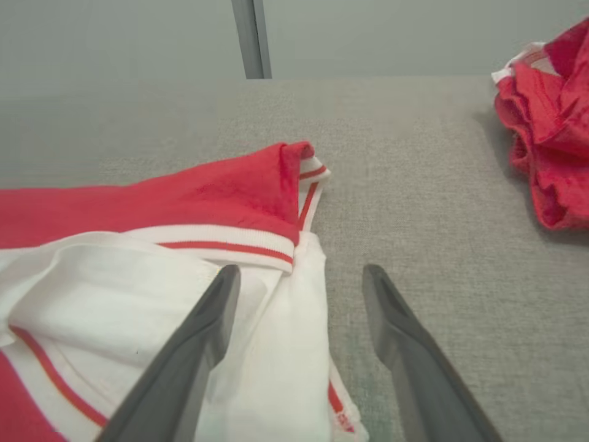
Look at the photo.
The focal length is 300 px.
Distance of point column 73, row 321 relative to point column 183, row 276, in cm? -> 4.3
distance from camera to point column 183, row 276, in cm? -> 11.9
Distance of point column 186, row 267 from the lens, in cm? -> 12.1
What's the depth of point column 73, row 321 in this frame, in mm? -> 109
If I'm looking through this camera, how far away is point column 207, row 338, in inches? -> 2.9
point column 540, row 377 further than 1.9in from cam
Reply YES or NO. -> YES
